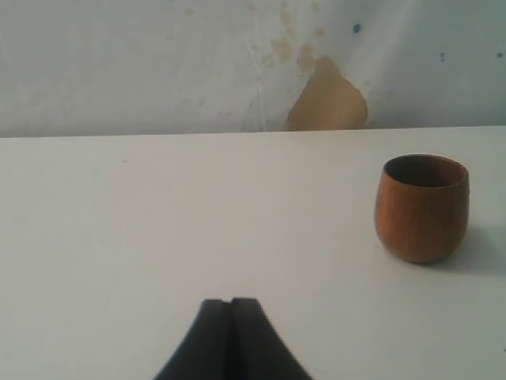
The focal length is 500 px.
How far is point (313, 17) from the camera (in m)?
0.65
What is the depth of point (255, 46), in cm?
67.6
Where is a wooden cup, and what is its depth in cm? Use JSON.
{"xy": [423, 191], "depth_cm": 38.1}
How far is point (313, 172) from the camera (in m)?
0.59
